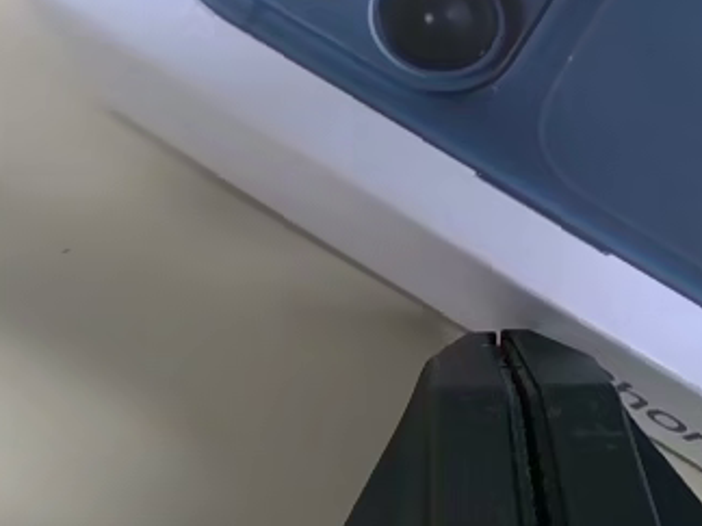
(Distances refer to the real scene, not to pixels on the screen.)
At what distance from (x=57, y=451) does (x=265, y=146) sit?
0.04m

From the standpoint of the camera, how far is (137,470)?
3.97 inches

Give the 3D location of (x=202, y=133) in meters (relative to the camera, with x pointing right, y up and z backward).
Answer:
(-0.016, 0.014, -0.097)

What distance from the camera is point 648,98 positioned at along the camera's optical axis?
0.09 metres

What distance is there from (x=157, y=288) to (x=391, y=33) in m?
0.04

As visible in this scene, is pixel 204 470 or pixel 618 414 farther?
pixel 204 470

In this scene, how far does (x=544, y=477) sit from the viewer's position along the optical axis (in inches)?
2.55

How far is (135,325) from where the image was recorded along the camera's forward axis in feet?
0.35

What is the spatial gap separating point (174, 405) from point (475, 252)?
4.3cm

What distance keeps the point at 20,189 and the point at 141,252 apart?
1.8 centimetres

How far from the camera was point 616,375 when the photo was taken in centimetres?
8.8

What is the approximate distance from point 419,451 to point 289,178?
0.04m

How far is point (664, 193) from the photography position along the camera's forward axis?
88mm

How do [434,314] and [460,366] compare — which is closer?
[460,366]

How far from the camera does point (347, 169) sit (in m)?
0.09

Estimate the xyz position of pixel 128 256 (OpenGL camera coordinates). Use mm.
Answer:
(-28, 1, -111)

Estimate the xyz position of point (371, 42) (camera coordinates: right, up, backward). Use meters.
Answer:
(0.002, 0.023, -0.091)

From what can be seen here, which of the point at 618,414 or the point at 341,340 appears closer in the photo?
the point at 618,414

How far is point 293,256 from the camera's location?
0.11m

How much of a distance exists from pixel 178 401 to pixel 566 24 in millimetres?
62

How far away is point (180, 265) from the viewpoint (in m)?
0.11
